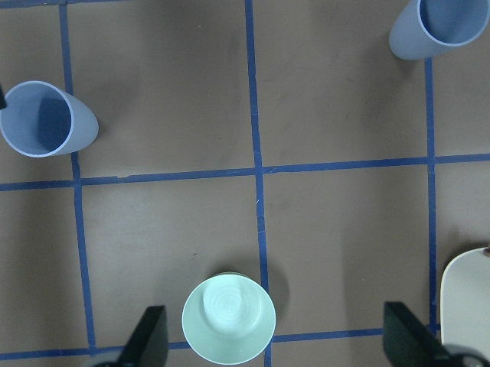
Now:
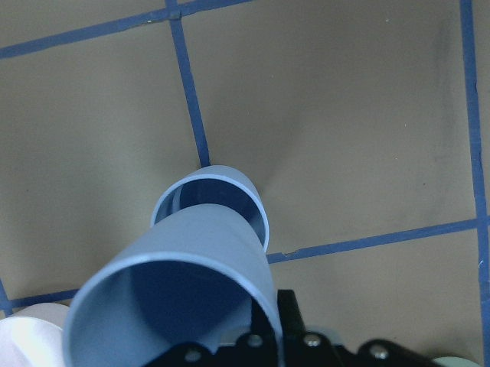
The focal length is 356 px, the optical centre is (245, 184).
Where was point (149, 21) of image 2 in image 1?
[45, 3]
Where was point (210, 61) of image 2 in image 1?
[82, 34]
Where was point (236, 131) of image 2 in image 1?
[94, 83]
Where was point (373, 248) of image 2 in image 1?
[182, 180]
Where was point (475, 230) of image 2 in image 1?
[253, 176]
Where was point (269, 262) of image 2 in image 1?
[108, 182]
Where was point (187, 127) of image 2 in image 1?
[60, 76]
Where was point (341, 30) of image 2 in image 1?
[170, 28]
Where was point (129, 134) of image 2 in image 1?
[19, 75]
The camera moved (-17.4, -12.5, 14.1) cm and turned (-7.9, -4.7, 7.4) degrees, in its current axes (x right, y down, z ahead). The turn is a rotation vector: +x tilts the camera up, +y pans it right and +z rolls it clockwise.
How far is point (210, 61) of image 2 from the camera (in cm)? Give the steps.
Same point in image 1: (82, 34)
Lens distortion: small
With the camera's turn undone = (82, 34) rotated by (7.9, 4.7, -7.4) degrees = (85, 1)
Disparity in x = 85 - 210 = -125 px
Pixels from centre = 85 - 245 = -160 px
Depth = (focal length * move right - pixels from centre * move ahead) / disparity = (356 * (-17.4) - (-160) * 14.1) / (-125) = (-6194.4 - (-2256)) / (-125) = -3938.4 / (-125) = 31.5 cm
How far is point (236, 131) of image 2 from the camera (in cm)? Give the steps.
Same point in image 1: (94, 83)
Lens distortion: small
With the camera's turn undone = (94, 83) rotated by (7.9, 4.7, -7.4) degrees = (106, 51)
Disparity in x = 106 - 236 = -130 px
Pixels from centre = 106 - 245 = -139 px
Depth = (focal length * move right - pixels from centre * move ahead) / disparity = (356 * (-17.4) - (-139) * 14.1) / (-130) = (-6194.4 - (-1959.9)) / (-130) = -4234.5 / (-130) = 32.6 cm
